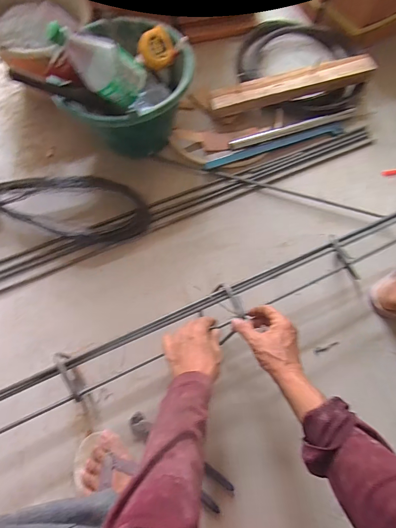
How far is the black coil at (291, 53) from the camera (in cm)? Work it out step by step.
Edge pixels: (237, 52), (362, 52)
Physical span ≈ 33.7 cm
Apparent span = 362 - 237 = 125 px
Focal length ≈ 310 px
Distance from the camera = focal length × physical span / apparent span = 310 × 33.7 / 125 = 83.6 cm
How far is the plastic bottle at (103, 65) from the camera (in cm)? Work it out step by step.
Edge pixels: (50, 22), (138, 96)
Physical span ≈ 20.4 cm
Apparent span = √((138 - 50)² + (96 - 22)²) = 115 px
Distance from the camera = focal length × physical span / apparent span = 310 × 20.4 / 115 = 55.0 cm
